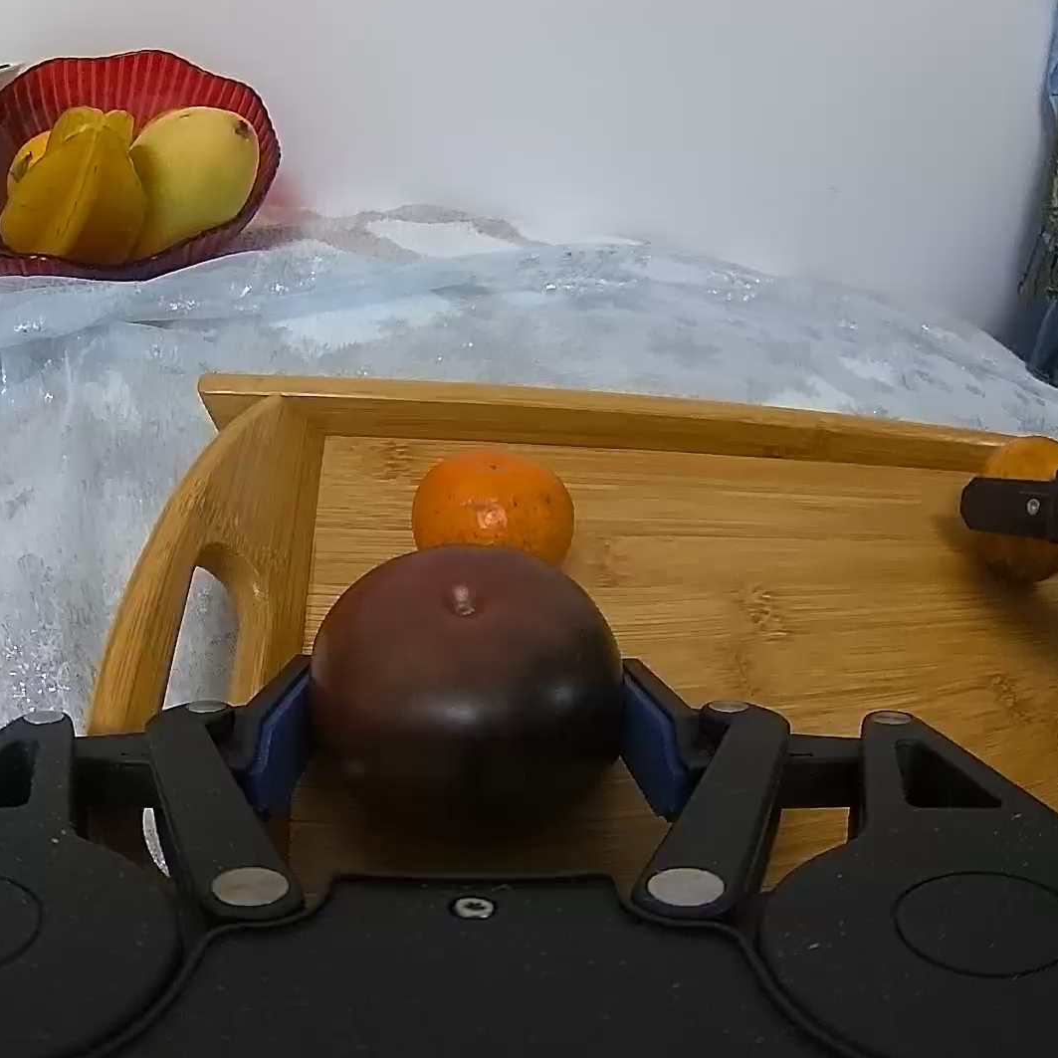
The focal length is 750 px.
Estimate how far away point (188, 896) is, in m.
0.059
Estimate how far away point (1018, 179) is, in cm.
52.7
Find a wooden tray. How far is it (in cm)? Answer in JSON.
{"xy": [782, 558], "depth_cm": 22.1}
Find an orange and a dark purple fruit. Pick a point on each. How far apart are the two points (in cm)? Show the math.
Orange: pixel (501, 500), depth ≈ 17.9 cm
Dark purple fruit: pixel (462, 671), depth ≈ 11.6 cm
Offset in the image plane ≈ 2.8 cm
Depth offset = 17.9 - 11.6 = 6.3 cm
Total distance = sqrt(offset in the image plane^2 + depth offset^2) = sqrt(2.8^2 + 6.3^2) = 6.9 cm
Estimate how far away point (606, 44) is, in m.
0.478
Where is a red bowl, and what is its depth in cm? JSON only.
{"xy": [146, 82], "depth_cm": 42.0}
